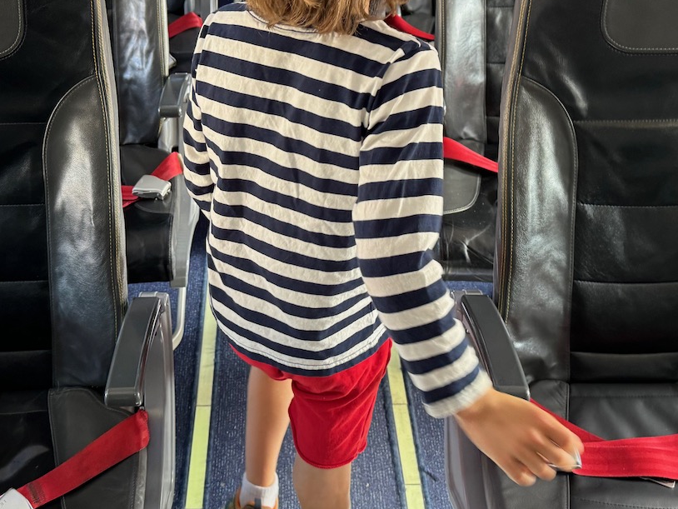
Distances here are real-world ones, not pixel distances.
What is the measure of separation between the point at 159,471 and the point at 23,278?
0.36m

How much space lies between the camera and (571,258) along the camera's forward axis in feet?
4.38

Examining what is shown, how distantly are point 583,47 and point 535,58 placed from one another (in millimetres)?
65

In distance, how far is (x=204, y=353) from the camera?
2.05m

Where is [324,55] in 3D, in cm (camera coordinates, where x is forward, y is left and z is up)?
(92, 2, 22)

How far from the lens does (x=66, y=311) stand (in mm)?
1278

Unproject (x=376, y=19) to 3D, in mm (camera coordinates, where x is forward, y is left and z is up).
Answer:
(908, -40, 253)

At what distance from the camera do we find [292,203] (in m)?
0.99

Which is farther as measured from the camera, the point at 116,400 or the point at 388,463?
the point at 388,463

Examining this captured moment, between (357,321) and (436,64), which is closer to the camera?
(436,64)

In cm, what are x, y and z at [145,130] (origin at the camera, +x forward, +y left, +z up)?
(197, 46, 29)

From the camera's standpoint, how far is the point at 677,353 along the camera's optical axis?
4.63 ft

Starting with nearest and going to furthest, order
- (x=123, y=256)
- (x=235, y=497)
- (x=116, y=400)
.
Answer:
(x=116, y=400), (x=123, y=256), (x=235, y=497)

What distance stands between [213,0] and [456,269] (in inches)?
56.2

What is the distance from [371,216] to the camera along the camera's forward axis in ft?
2.87

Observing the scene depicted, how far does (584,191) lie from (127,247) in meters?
0.89

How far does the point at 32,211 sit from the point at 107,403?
351 millimetres

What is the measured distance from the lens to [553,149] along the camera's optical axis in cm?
127

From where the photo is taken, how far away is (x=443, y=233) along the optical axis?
1737 mm

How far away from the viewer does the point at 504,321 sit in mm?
1275

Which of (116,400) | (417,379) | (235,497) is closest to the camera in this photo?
(417,379)

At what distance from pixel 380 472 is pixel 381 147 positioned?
1043 millimetres

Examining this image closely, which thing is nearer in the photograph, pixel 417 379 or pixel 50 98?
pixel 417 379
